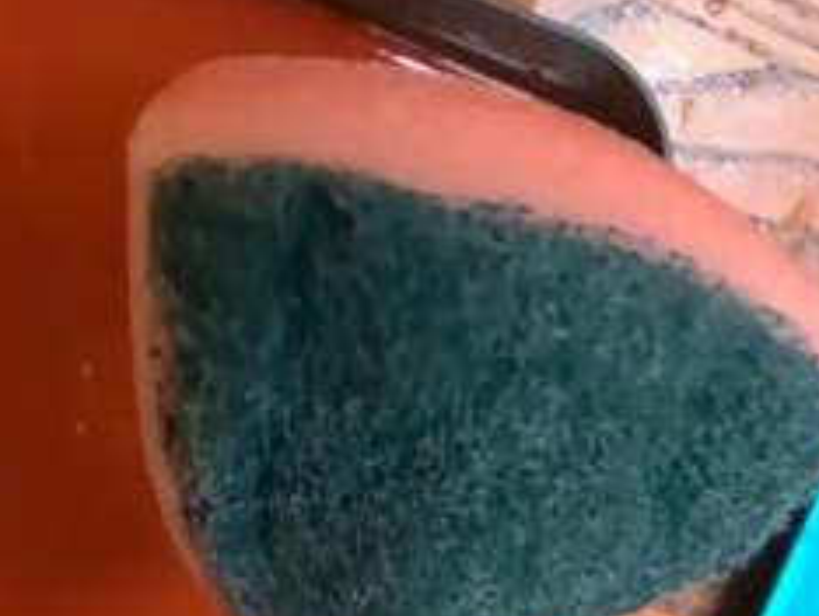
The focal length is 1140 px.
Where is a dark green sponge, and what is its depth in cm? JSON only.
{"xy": [502, 425], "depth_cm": 7.5}
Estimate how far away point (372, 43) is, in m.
0.22
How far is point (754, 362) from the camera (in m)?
0.08
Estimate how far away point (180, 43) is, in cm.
21.9
